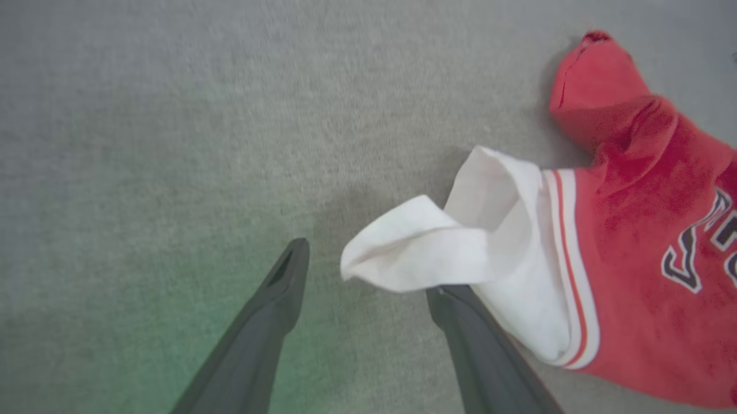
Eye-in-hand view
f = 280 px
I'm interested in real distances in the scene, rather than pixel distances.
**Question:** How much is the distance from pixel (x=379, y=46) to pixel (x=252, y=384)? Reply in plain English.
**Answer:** About 6.6 in.

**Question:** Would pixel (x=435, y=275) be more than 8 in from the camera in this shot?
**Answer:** no

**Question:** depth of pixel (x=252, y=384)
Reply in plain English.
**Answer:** Close to 2.3 in.

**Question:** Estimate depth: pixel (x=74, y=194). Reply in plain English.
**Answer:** That's 4.1 in.

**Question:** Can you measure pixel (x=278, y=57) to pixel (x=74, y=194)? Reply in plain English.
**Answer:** approx 4.2 in

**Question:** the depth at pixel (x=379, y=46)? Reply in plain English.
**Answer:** That's 6.4 in.

